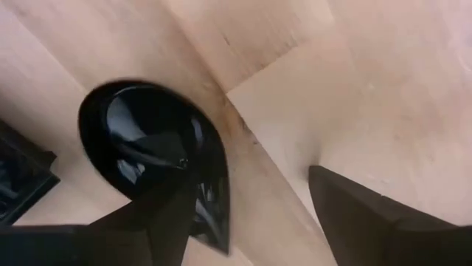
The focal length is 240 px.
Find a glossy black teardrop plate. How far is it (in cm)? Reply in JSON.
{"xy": [150, 137], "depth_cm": 8.5}
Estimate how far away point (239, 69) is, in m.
0.084
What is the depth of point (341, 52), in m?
0.081
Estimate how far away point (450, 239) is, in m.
0.046
